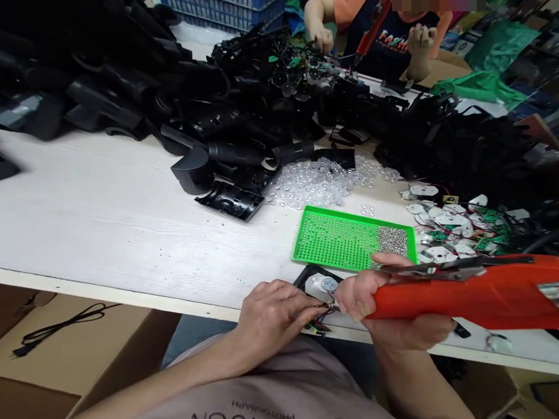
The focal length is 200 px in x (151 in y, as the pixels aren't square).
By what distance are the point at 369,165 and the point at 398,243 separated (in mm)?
302

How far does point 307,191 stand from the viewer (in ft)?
1.440

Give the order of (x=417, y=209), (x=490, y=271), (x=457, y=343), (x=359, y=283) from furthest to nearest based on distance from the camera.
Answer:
(x=417, y=209), (x=457, y=343), (x=359, y=283), (x=490, y=271)

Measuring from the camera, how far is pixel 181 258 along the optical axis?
0.358 m

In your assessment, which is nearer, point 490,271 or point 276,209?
point 490,271

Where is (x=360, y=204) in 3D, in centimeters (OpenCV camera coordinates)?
(20.0, -1.6, 47.0)

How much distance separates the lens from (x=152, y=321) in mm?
443

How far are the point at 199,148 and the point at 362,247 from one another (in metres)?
0.393

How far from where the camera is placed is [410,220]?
1.523 ft

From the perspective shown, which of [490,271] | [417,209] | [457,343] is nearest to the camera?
[490,271]

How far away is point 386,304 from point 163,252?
352 mm

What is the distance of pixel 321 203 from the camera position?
426 mm

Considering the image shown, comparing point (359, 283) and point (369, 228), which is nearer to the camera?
point (359, 283)

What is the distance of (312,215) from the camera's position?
0.417 metres

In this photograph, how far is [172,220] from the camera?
39.5 centimetres

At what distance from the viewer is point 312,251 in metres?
0.376

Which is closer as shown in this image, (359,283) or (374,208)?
(359,283)

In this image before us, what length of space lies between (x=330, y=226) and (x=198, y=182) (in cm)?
28.5

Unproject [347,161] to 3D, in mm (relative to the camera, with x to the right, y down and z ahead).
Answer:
(185, -169, 520)

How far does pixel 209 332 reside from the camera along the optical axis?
39.5 cm

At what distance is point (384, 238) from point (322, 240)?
0.466 feet

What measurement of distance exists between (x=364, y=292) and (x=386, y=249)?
0.893 ft

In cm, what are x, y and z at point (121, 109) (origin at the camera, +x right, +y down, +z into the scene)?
(-31.9, -27.0, 44.0)
